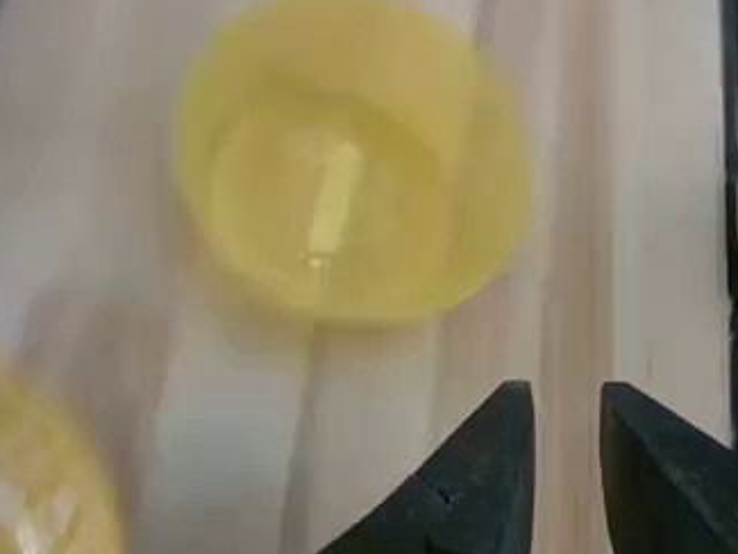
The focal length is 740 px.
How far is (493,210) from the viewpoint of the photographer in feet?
0.996

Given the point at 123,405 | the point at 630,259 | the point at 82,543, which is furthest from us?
the point at 630,259

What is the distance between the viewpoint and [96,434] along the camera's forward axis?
24.6 centimetres

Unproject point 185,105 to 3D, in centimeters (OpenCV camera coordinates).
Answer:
(-6.5, -6.2, 28.2)

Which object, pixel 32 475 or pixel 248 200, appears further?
pixel 248 200

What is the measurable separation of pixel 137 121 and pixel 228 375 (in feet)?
0.313

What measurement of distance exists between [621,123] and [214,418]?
0.730 ft

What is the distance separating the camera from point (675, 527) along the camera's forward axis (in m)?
0.068

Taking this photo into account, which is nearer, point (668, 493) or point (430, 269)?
point (668, 493)

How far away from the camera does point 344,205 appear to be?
0.945ft

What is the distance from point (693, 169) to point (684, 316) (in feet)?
0.252

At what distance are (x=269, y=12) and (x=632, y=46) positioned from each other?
0.177 metres

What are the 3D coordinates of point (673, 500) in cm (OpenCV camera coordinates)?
(3.0, 2.2, 6.8)

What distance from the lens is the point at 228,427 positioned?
10.09 inches

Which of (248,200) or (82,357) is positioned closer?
(82,357)

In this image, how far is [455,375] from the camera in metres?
0.282

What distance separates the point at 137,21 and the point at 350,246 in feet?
0.367

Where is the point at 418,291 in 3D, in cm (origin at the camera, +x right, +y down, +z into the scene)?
(2.0, 0.6, 28.6)

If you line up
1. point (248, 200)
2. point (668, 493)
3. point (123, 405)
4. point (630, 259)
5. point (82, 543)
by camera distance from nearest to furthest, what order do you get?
point (668, 493)
point (82, 543)
point (123, 405)
point (248, 200)
point (630, 259)

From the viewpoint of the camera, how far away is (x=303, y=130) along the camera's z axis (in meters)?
0.292

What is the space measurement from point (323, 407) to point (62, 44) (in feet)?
0.509

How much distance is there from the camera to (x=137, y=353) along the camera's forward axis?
255mm

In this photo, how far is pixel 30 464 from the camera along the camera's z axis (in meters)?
0.191
